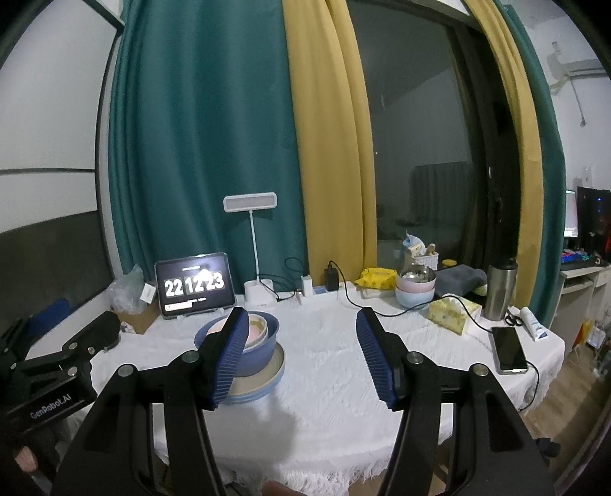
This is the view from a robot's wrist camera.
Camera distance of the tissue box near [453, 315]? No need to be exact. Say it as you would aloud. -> Forty-six centimetres
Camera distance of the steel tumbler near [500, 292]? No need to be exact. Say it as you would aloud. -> Forty-two centimetres
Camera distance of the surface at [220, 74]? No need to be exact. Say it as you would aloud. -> Fifty-seven centimetres
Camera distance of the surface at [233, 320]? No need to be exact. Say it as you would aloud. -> Ten centimetres
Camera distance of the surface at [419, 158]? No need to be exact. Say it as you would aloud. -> One hundred eleven centimetres
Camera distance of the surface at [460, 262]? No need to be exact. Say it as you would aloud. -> One hundred thirty-three centimetres
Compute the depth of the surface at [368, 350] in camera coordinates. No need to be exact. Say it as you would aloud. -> Nine centimetres
